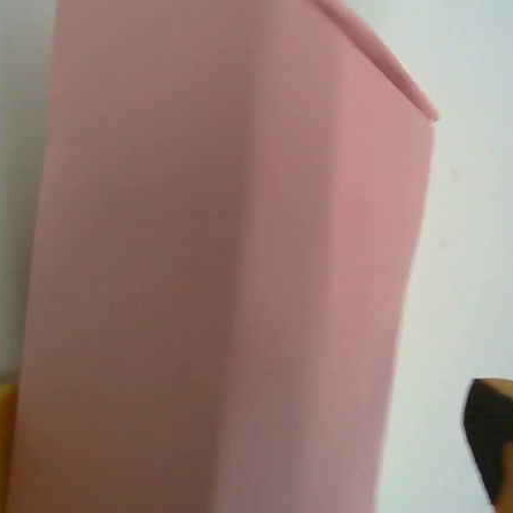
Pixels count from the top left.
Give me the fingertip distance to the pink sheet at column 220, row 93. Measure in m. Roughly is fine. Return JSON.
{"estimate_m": 0.06}
